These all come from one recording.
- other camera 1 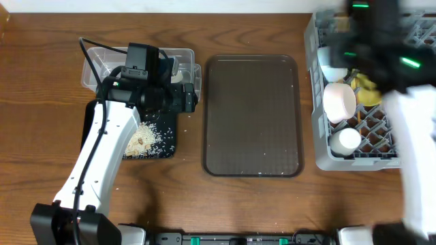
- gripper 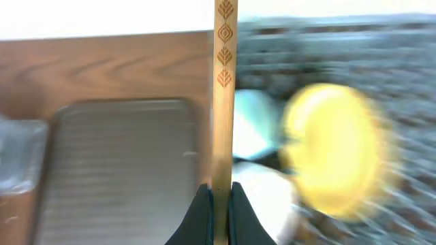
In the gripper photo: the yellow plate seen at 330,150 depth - 32.6 cm
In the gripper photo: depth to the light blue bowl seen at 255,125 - 32.8 cm
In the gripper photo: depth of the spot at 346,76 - 45.2 cm
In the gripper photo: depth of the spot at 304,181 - 36.3 cm
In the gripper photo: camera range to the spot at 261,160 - 39.0 cm
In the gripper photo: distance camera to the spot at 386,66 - 45.6 cm
